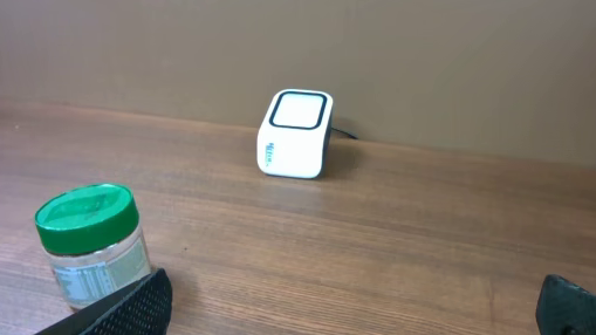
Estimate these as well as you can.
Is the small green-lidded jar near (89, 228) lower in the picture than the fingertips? no
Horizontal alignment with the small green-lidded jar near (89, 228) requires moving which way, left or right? left
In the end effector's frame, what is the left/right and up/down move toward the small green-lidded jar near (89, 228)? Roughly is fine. 19 centimetres left; 9 centimetres down
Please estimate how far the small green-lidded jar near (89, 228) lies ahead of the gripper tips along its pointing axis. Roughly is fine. approx. 15 centimetres
